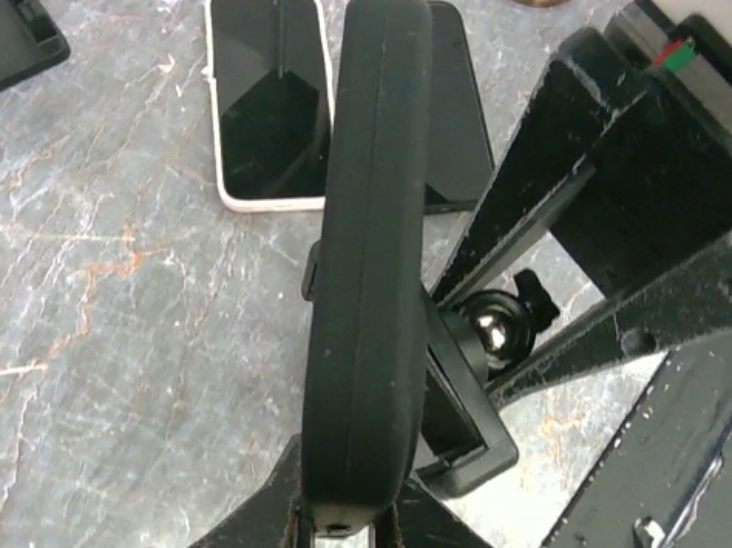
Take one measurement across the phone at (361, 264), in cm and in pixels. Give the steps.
Physical size ≈ 1.3 cm
Edges: (320, 261), (421, 269)
Apparent size = √((421 − 320)² + (269 − 261)²) = 101 px
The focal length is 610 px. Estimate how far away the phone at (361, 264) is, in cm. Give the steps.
Distance from the camera = focal length × physical size ÷ apparent size = 610 × 1.3 ÷ 101 = 7.9 cm
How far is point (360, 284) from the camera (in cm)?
7.6
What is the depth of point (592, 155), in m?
0.146
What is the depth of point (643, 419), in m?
0.392
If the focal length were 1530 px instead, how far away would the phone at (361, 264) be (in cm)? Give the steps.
Distance from the camera = focal length × physical size ÷ apparent size = 1530 × 1.3 ÷ 101 = 19.7 cm
